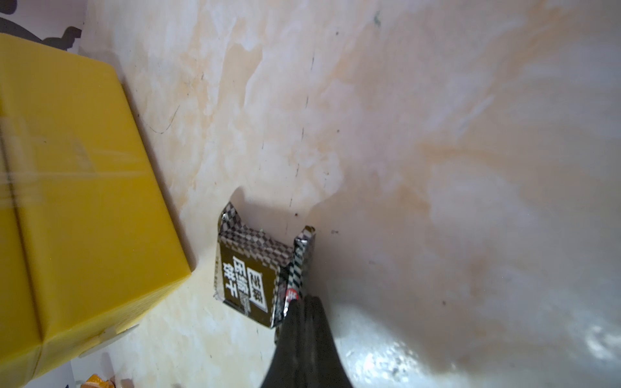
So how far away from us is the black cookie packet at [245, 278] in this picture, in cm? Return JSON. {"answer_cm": 10.9}
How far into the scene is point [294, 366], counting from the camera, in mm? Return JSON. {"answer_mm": 62}
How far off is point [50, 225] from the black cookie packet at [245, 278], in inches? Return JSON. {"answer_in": 4.5}
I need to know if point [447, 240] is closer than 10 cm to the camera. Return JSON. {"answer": true}
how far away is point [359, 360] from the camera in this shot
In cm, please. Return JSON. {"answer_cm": 9.9}
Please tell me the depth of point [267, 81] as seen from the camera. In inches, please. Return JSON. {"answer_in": 4.5}
